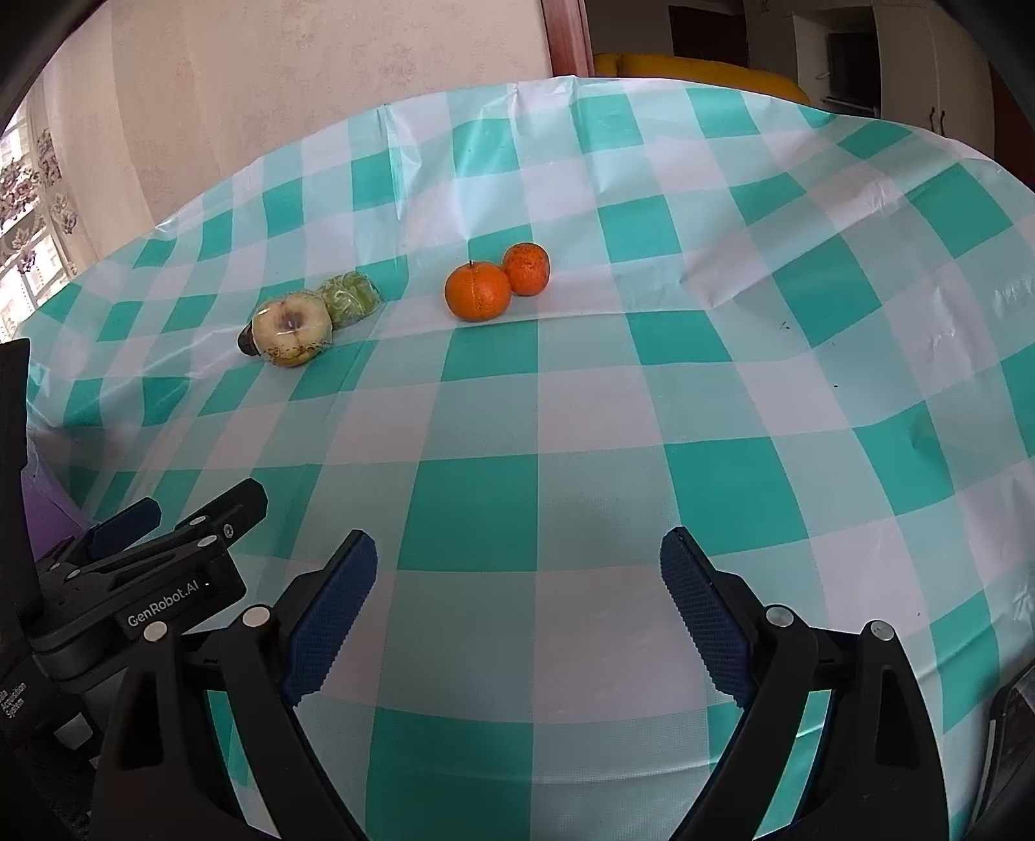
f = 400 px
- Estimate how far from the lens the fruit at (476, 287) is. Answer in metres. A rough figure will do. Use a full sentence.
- In this image, the depth of the fruit at (476, 287) is roughly 0.24 metres.
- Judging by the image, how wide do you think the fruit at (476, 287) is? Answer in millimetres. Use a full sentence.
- The breadth of the fruit at (476, 287) is about 44 millimetres.
